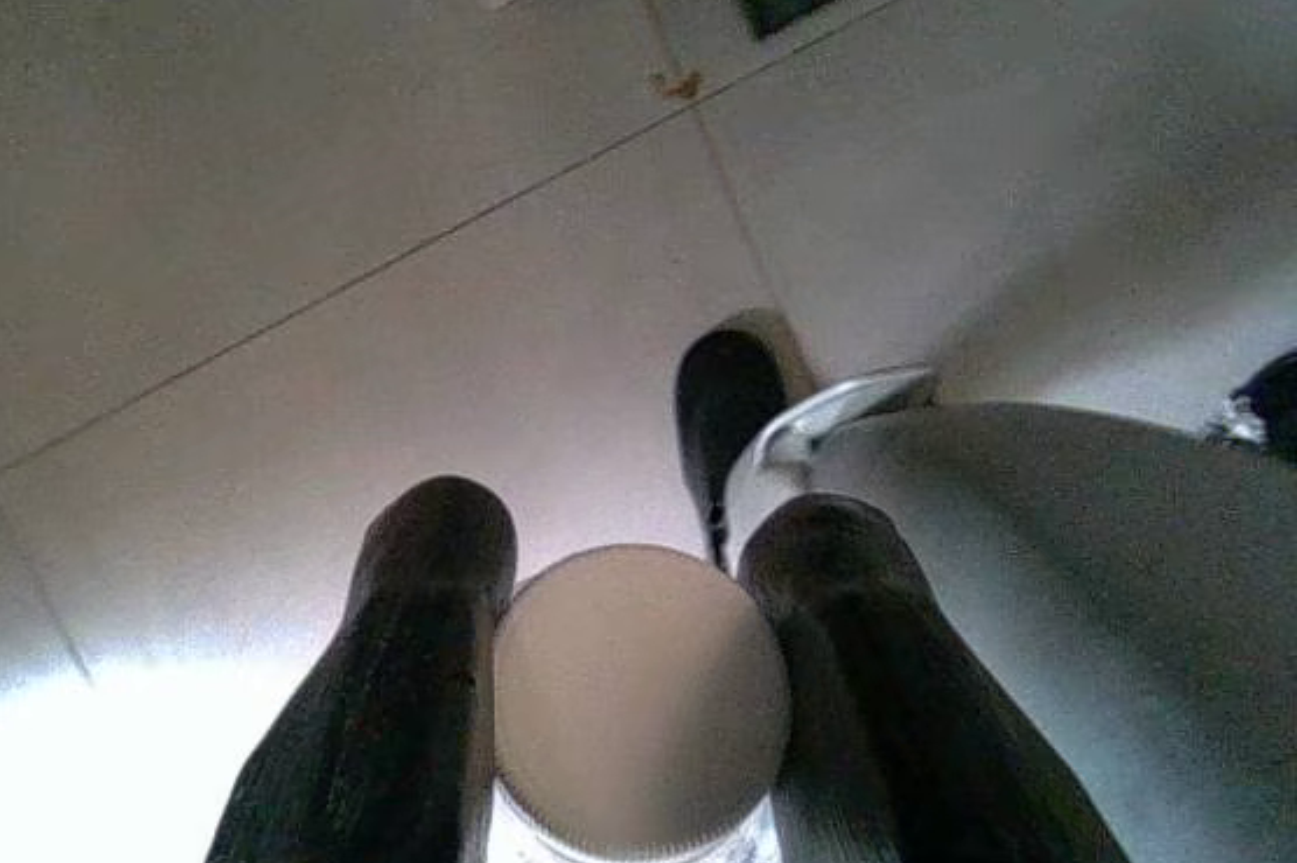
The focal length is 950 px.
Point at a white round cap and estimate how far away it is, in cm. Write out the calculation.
Location: (640, 686)
Edge pixels: (642, 546), (642, 859)
Size in the image = 859 − 546 = 313 px
True size ≈ 2.9 cm
Depth = focal length × true size ÷ size in the image = 950 × 2.9 ÷ 313 = 8.8 cm
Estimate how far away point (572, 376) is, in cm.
60.6
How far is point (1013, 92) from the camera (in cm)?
54.4
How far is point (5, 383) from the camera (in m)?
0.663
